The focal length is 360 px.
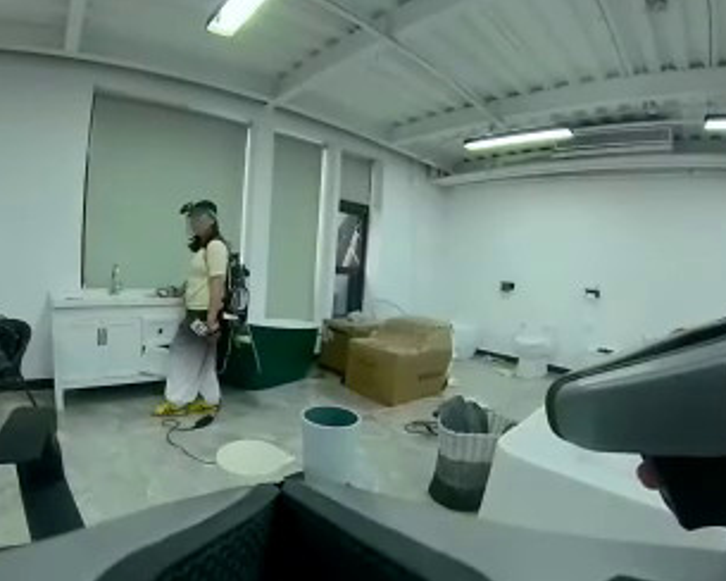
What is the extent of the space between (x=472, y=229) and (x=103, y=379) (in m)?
4.819

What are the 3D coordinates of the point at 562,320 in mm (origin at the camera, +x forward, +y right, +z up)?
(4349, 2455, -333)

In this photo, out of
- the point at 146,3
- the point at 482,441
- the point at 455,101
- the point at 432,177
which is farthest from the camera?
the point at 432,177

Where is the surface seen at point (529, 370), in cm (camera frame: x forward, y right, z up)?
(413.3, 195.2, -88.9)

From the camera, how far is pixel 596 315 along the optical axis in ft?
13.378

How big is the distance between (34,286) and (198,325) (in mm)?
1374

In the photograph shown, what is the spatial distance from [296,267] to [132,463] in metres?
2.697

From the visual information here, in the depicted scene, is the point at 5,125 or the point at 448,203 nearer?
the point at 5,125

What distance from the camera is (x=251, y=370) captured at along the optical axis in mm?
2707

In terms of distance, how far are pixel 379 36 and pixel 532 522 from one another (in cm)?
265.7

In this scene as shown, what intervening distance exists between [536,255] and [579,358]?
1335 millimetres

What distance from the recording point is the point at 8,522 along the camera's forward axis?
0.800 meters

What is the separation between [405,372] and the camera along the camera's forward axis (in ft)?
9.508

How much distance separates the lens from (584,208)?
414.6 cm

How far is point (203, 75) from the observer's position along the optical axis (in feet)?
8.634

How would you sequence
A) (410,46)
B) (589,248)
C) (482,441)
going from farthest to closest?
1. (589,248)
2. (410,46)
3. (482,441)

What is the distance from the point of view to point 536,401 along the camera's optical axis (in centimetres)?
336.3

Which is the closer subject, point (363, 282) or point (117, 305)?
point (117, 305)

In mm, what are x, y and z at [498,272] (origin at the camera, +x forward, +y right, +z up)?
(4923, 1826, 246)

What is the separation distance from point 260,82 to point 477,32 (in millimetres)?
1888

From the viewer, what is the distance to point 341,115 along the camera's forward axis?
3.745 m

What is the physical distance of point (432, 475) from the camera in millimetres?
1852
